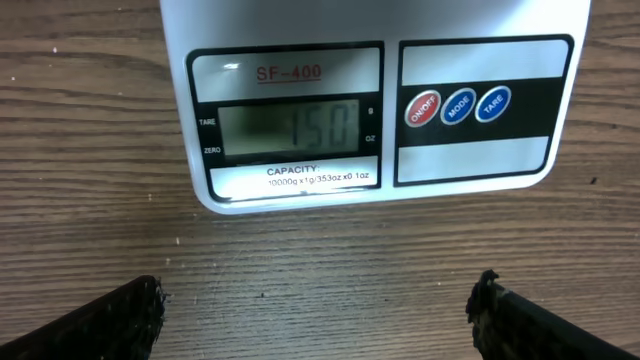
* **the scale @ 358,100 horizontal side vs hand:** Right.
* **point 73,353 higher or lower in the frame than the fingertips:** Lower.
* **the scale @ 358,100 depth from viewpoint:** 0.121 metres.
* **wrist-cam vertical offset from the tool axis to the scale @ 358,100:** 0.046 metres up.
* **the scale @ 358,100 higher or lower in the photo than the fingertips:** Higher.
